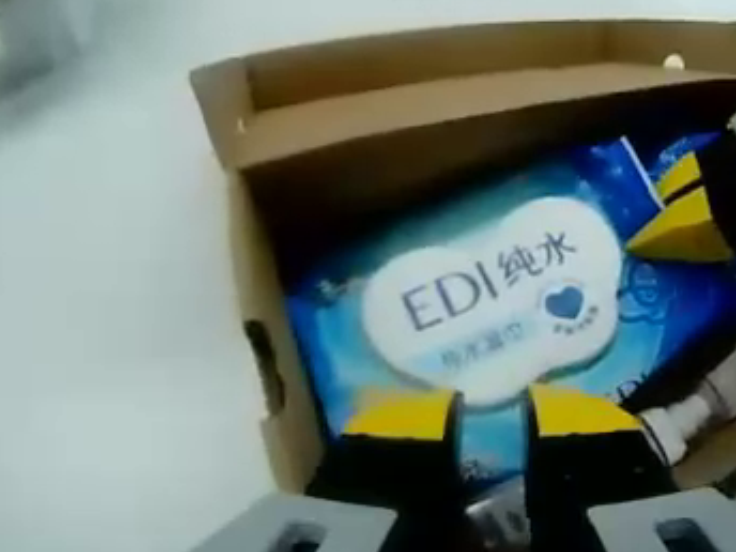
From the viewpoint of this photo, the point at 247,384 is 208 mm away.
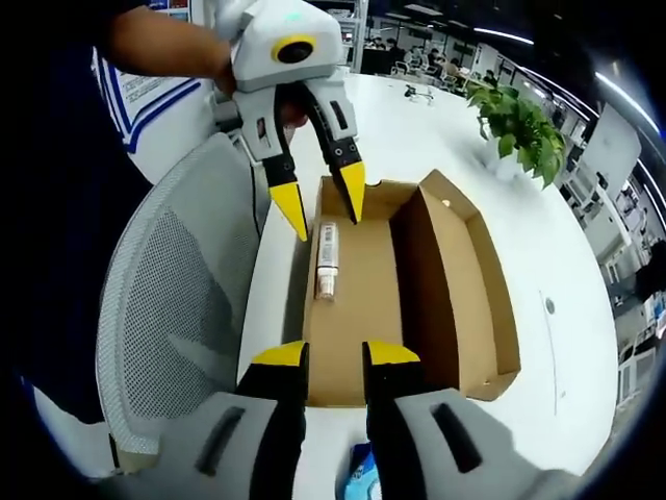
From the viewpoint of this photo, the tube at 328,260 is 298 mm away.
